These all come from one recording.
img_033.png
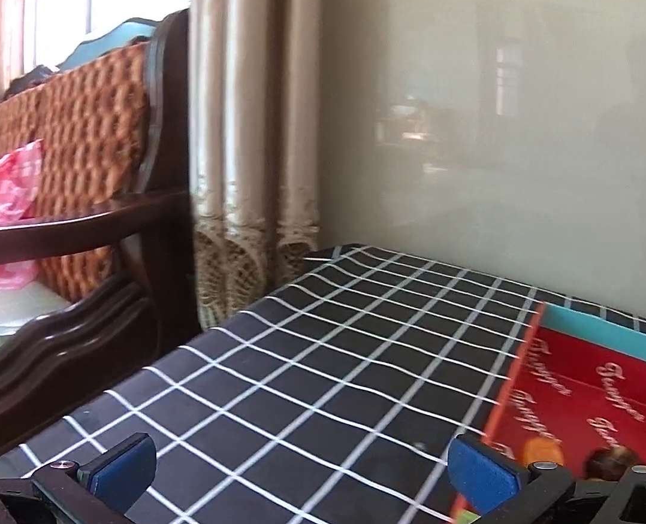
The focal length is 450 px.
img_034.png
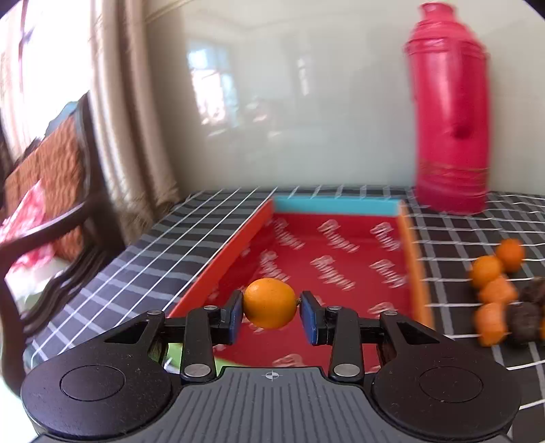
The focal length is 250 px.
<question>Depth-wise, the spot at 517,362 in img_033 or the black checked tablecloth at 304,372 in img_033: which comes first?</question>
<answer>spot at 517,362 in img_033</answer>
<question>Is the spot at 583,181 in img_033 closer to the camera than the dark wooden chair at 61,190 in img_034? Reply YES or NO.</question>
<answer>YES</answer>
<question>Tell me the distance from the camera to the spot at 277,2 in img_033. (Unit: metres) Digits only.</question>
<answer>0.532</answer>
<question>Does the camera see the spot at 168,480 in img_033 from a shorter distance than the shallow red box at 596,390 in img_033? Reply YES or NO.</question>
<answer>YES</answer>
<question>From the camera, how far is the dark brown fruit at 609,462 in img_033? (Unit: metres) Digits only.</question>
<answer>0.191</answer>
